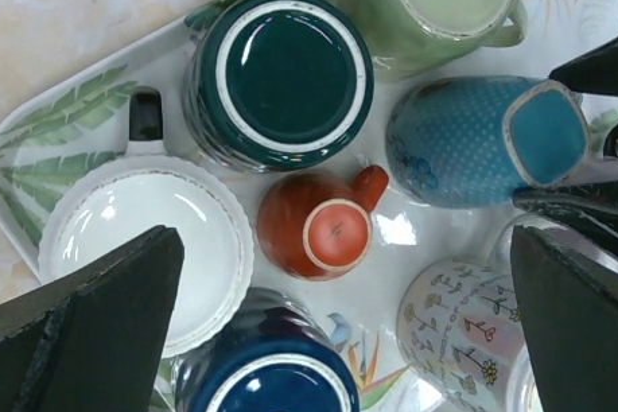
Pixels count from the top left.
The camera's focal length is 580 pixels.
Comparing the small orange mug at <315, 224> with the leaf-print tray at <58, 139>, which one lies farther from the fingertips of the gripper?
Answer: the leaf-print tray
If the camera stays put, does the blue mug at <486, 133> need to go right or left to end up horizontally centred?
Answer: left
in the photo, which way should the gripper shift sideways to get out of the way of the dark teal mug at <280, 76>?
Answer: right
If the dark teal mug at <280, 76> were slid to the leaf-print tray at <58, 139>, which way would it move in the image, down or up?
Answer: down
The direction from the small orange mug at <315, 224> to the blue mug at <486, 133> in the image: down or up?
Answer: up
